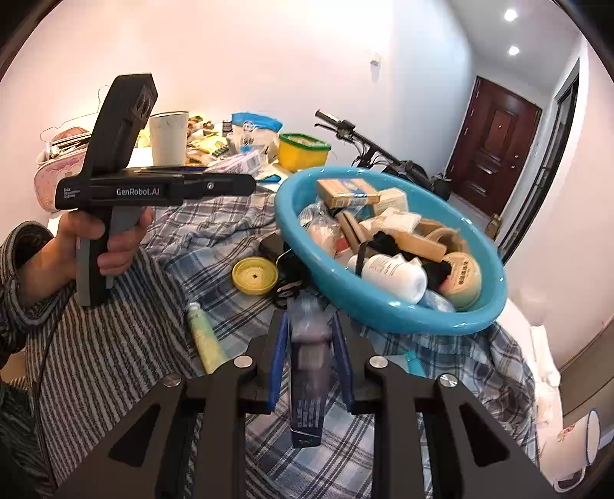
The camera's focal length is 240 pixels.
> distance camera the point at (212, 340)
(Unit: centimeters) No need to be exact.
20 cm
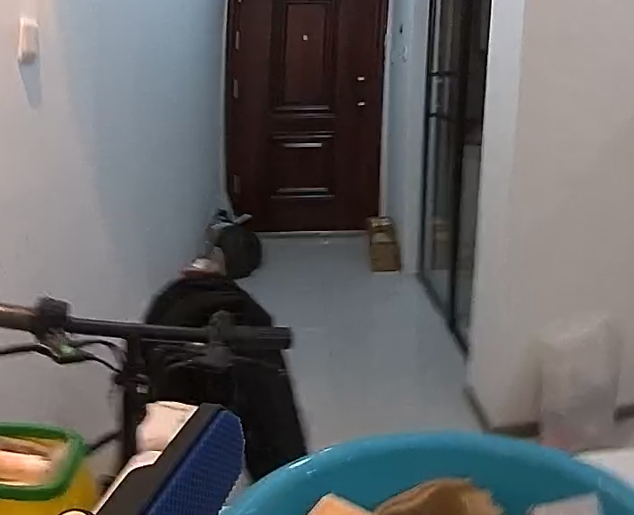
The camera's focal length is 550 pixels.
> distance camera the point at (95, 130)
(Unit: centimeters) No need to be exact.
160 cm
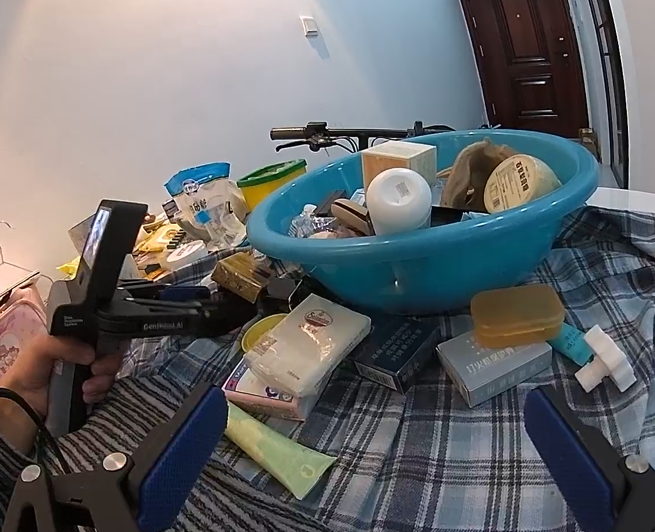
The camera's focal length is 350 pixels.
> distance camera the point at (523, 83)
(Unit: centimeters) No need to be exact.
306 cm
